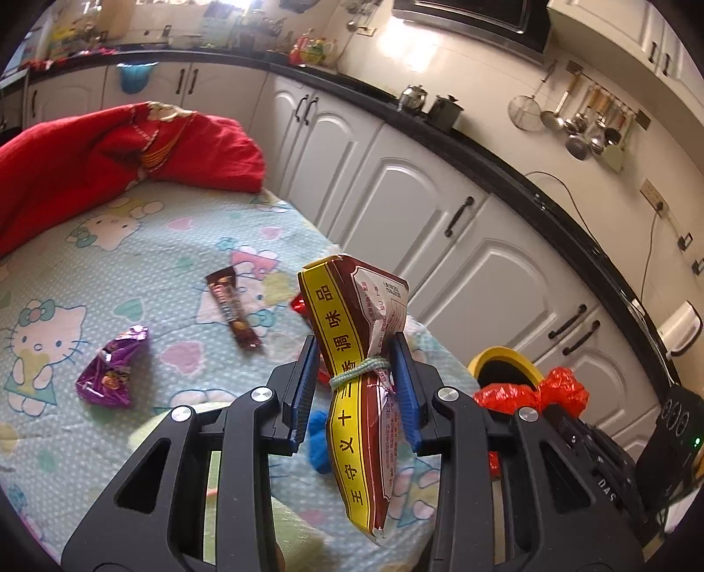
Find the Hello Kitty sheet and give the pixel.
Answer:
[88, 264]

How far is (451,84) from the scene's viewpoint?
0.988m

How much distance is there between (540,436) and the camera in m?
0.053

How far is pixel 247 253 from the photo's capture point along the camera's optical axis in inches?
11.14

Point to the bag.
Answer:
(528, 392)

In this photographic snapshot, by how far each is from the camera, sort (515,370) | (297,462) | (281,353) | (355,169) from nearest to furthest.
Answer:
(297,462), (281,353), (515,370), (355,169)

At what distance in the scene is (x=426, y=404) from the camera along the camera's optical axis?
0.245 ft

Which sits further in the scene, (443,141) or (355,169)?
(355,169)

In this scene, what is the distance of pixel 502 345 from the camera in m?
0.640

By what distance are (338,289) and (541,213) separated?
594mm

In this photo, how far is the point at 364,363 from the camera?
103 millimetres

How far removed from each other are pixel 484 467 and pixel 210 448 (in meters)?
0.077

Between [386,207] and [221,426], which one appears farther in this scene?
[386,207]

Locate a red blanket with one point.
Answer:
(110,154)

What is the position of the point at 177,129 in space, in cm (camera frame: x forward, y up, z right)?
(28.4, 21.6, -24.8)

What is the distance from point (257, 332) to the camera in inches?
9.07

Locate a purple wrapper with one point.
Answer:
(115,374)

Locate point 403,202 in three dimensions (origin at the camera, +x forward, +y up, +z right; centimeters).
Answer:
(76.0, 22.8, 15.2)

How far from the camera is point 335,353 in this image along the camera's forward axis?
106 millimetres

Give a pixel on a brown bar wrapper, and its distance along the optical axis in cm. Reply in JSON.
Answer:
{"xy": [233, 308], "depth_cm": 22.1}

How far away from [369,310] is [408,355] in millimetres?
23

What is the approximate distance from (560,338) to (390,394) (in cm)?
66.6
